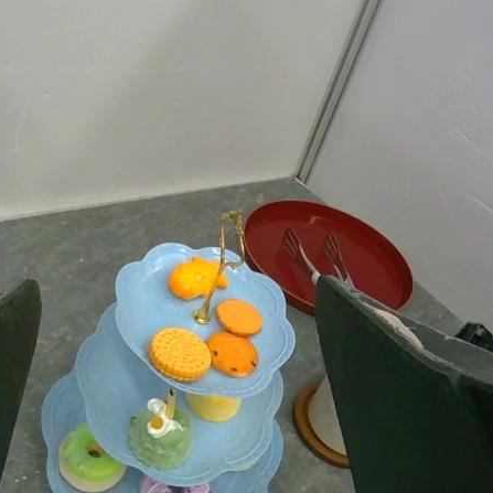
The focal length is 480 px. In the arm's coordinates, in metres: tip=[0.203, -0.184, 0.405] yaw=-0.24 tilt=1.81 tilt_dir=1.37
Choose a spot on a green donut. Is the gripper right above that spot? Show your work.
Green donut: pixel (90, 464)
Going straight down, the gripper lands: below the image
Offset right in the image ≈ -0.020 m
Offset up in the image ≈ 0.123 m
Image right, in the arm's axes = (cos(yaw), sin(yaw)) = (cos(-0.24), sin(-0.24)) = (0.971, -0.238)
Image up, in the arm's axes = (-sin(yaw), cos(yaw)) = (0.238, 0.971)
Move = offset right · image right + offset up · image up = -0.020 · (0.971, -0.238) + 0.123 · (0.238, 0.971) = (0.010, 0.124) m
Goal = tip + move = (0.203, -0.184) + (0.010, 0.124) = (0.213, -0.060) m
Distance to move = √(0.010² + 0.124²) = 0.124 m
Lined up (within 0.02 m)? 0.124 ≥ 0.02, so no
